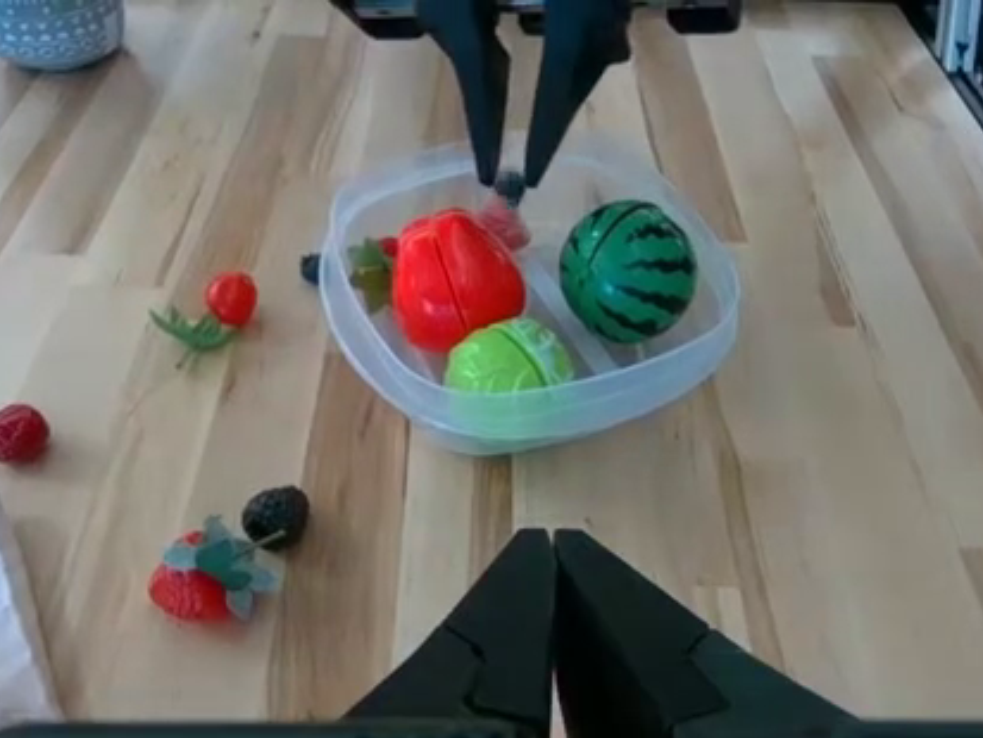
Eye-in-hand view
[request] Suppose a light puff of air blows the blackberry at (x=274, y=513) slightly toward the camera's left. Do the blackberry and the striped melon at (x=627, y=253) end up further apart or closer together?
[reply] further apart
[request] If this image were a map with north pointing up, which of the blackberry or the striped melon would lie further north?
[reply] the striped melon
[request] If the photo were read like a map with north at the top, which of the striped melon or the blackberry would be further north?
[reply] the striped melon
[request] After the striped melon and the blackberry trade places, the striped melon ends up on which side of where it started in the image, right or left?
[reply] left
